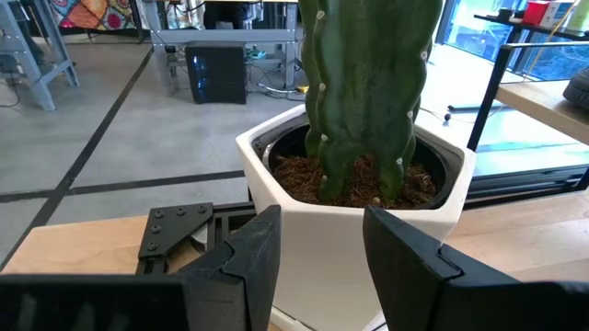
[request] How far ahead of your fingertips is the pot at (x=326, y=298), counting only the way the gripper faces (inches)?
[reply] 1.8 in.
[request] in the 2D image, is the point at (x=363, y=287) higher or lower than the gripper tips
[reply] Lower.
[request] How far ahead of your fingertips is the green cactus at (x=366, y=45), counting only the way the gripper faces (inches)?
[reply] 1.8 in.
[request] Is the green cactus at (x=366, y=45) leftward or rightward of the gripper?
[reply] Right.
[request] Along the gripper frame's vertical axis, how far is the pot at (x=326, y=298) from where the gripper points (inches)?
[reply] 3.2 in down.
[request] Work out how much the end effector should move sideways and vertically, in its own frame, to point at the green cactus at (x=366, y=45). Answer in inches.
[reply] 0.8 in to the right / 2.4 in up.
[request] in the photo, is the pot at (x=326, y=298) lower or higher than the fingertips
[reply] Lower.
